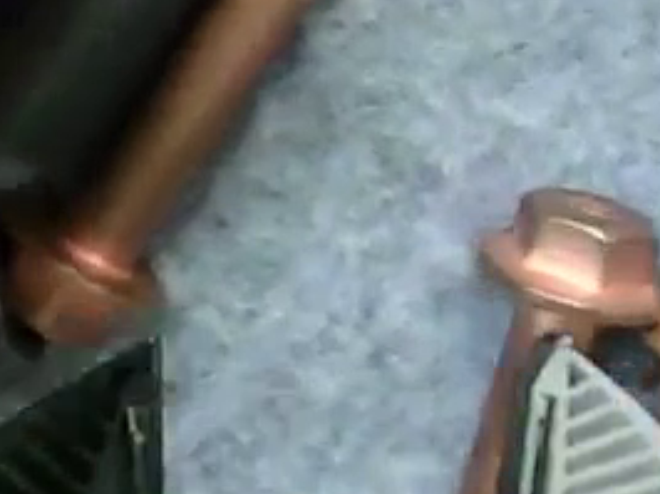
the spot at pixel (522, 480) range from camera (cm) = 11.4
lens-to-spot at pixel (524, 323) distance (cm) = 12.6
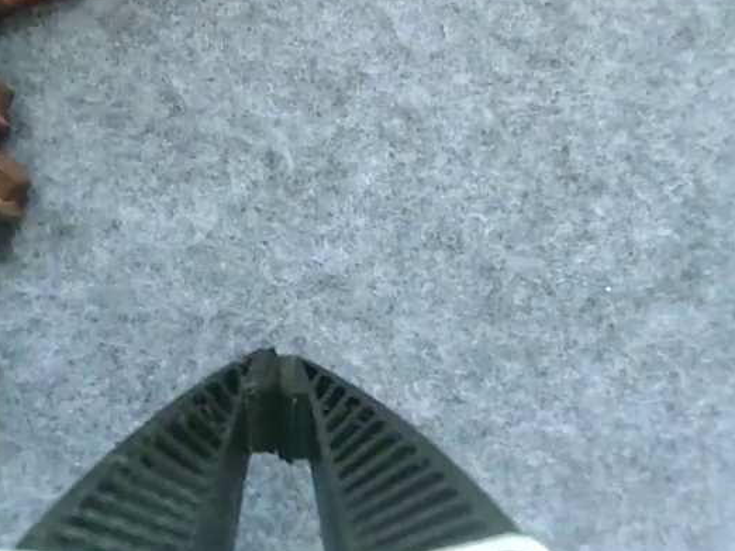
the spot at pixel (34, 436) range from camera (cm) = 13.9
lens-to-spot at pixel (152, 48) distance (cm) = 14.7
